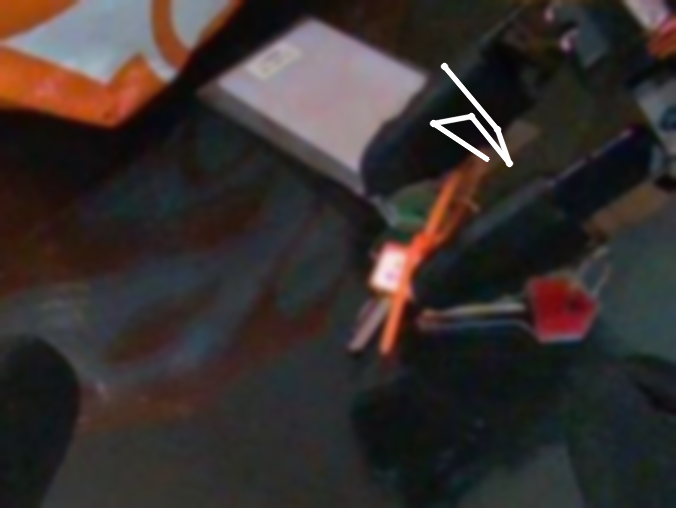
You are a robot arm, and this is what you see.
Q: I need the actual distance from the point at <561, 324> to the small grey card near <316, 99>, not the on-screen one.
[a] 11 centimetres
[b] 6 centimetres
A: a
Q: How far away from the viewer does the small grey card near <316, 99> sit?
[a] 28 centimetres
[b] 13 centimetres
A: a
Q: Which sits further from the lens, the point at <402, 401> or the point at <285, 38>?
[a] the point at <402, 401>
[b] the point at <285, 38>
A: b
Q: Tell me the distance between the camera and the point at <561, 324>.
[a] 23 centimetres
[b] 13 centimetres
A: a
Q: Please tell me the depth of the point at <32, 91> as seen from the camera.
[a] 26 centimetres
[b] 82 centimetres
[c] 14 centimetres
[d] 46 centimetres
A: a
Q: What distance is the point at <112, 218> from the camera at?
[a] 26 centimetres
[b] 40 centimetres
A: a
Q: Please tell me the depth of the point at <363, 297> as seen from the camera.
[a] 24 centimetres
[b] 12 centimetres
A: a
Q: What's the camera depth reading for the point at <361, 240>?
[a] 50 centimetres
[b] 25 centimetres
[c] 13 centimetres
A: b
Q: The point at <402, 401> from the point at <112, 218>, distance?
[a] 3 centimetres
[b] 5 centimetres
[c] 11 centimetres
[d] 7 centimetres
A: c
